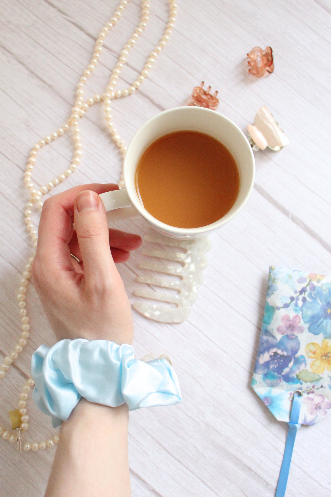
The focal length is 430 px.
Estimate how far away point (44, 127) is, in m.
0.392
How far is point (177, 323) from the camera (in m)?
0.378
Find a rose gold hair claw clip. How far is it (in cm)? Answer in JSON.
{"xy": [266, 132], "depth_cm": 38.1}
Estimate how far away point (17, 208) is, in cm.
38.9
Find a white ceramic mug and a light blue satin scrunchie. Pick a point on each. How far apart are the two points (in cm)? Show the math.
White ceramic mug: pixel (162, 128), depth ≈ 30.5 cm
Light blue satin scrunchie: pixel (98, 377), depth ≈ 28.9 cm
Gap in the image plane ≈ 17.6 cm
Depth gap = 30.5 - 28.9 = 1.6 cm
Straight-line distance = sqrt(gap in the image plane^2 + depth gap^2) = sqrt(17.6^2 + 1.6^2) = 17.7 cm
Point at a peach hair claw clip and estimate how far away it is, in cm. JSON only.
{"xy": [204, 97], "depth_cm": 38.1}
